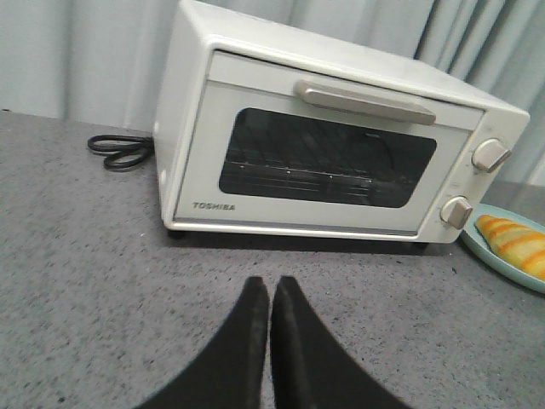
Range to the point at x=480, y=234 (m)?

0.632

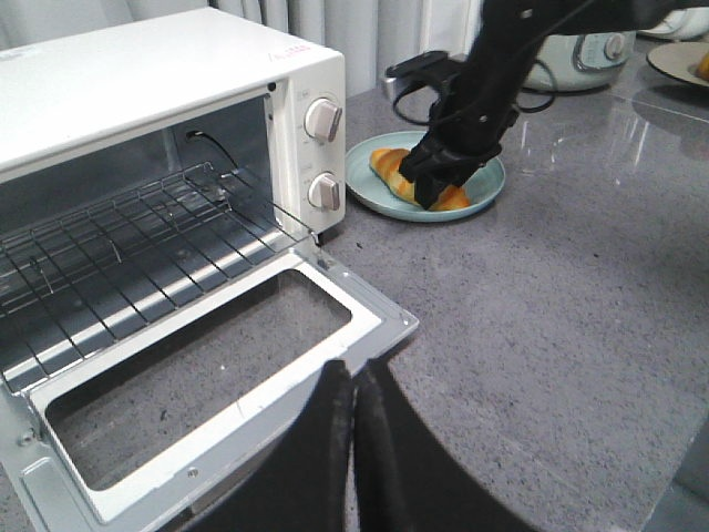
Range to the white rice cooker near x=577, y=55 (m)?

0.843

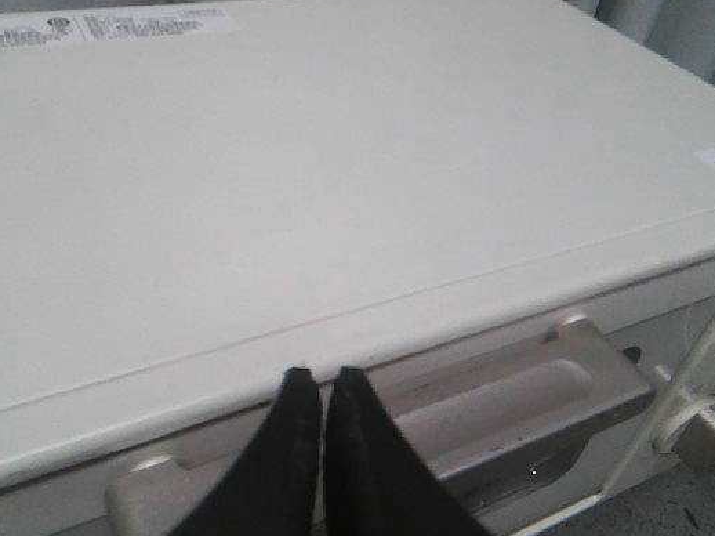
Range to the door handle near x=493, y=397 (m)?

0.161

